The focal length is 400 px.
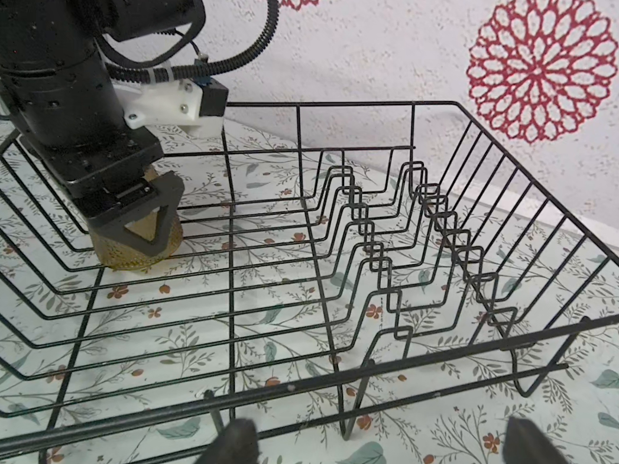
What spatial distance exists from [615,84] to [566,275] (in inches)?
8.46

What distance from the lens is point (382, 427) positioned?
29.8 centimetres

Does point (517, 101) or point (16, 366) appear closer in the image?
point (16, 366)

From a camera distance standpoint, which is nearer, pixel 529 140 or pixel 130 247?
pixel 130 247

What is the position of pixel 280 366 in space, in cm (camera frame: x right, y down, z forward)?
(-2.0, 10.3, 34.1)

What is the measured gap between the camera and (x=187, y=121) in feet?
1.102

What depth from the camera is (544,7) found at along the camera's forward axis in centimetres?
40.1

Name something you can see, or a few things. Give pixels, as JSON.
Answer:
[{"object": "black wire dish rack", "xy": [555, 211]}, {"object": "amber tumbler", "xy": [131, 256]}]

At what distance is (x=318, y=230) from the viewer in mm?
470

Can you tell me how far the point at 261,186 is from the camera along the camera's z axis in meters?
0.541

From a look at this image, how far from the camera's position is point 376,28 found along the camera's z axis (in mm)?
516

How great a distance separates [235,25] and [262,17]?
0.054 m

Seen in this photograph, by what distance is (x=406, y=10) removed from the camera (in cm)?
48.4

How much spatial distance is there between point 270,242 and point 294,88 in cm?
28.0

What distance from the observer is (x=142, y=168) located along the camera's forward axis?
32.3 cm

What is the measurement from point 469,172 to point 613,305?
9.58 inches

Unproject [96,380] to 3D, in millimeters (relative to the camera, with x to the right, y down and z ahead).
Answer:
(-157, 105, 342)

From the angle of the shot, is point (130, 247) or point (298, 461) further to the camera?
point (130, 247)
